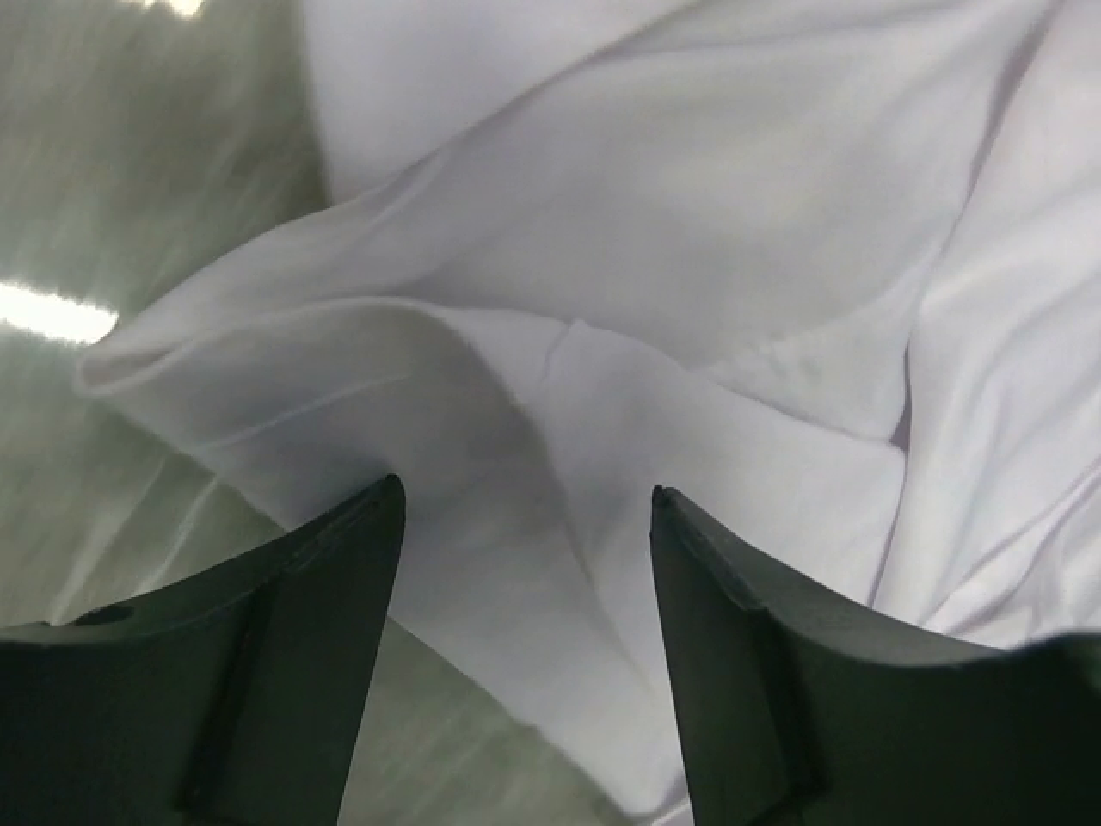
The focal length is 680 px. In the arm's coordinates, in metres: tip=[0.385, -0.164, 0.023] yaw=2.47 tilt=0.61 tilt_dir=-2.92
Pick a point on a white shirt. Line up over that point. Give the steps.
White shirt: at (690, 224)
Spot straight below the gripper: (505, 476)
Gap right in the image ≈ 0.044 m
Gap up in the image ≈ 0.055 m
Image right, in the arm's axes = (cos(yaw), sin(yaw)) = (cos(2.47), sin(2.47)) = (-0.783, 0.622)
Image up, in the arm's axes = (-sin(yaw), cos(yaw)) = (-0.622, -0.783)
Move = gap right × image right + gap up × image up = 0.044 × (-0.783, 0.622) + 0.055 × (-0.622, -0.783) = (-0.069, -0.016) m
Goal = tip + move = (0.385, -0.164) + (-0.069, -0.016) = (0.316, -0.180) m
Distance to move = √((-0.069)² + (-0.016)²) = 0.071 m
Lined up before the move (within 0.02 m)? 0.071 ≥ 0.02, so no
